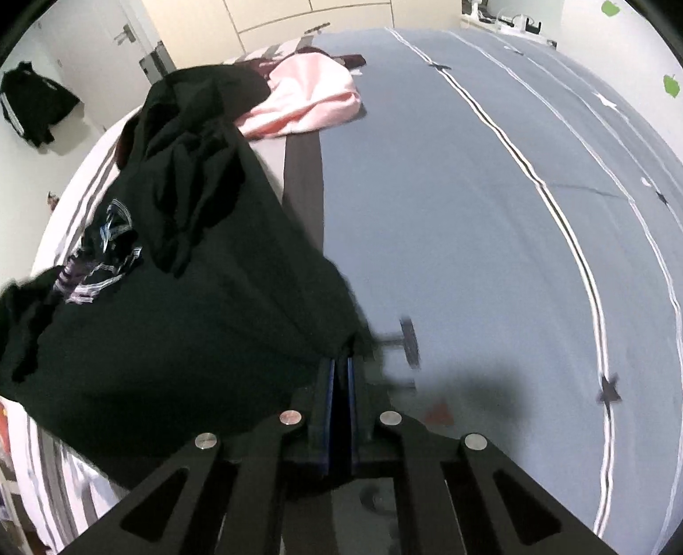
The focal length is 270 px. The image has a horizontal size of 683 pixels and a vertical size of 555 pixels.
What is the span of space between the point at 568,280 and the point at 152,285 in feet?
1.210

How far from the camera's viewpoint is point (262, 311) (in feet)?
0.573

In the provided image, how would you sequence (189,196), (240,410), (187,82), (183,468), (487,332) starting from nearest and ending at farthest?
(183,468)
(240,410)
(487,332)
(189,196)
(187,82)

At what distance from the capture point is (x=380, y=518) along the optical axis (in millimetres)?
110

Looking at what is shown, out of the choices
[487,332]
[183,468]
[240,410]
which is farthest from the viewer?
[487,332]

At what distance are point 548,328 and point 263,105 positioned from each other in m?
0.428

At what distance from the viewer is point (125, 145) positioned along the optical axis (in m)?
0.348

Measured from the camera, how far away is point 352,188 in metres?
0.256

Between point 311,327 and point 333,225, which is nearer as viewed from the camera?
point 311,327

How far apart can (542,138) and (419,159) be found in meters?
0.208

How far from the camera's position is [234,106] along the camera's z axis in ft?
0.998

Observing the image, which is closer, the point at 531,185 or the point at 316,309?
the point at 316,309

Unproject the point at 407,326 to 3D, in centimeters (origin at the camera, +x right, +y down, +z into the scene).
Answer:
(4.7, 3.5, 18.9)

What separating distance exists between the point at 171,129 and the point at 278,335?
297 mm

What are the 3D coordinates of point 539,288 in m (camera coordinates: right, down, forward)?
(0.164, 0.007, 0.184)

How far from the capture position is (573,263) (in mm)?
187

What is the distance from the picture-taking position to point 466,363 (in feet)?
0.560

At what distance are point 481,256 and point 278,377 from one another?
7.06 inches

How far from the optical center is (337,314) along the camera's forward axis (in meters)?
0.159

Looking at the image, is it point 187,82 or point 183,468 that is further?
point 187,82

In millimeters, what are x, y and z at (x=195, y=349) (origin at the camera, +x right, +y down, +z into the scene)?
(-101, 49, 166)

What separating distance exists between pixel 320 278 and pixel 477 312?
4.65 inches

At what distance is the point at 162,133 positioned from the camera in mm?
252
